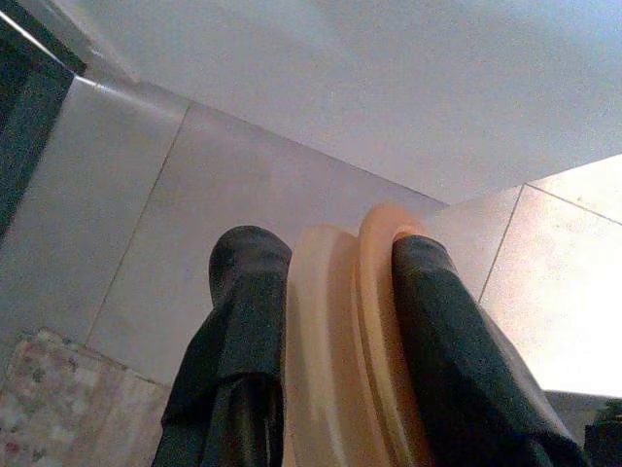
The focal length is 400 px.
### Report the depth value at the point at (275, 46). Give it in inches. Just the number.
13.8

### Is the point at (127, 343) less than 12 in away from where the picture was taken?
No.

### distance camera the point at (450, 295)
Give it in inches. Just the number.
2.5

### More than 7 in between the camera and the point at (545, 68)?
Yes.

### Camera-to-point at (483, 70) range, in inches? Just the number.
10.7

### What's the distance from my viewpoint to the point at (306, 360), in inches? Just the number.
2.5

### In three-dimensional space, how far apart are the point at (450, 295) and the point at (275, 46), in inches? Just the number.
13.4

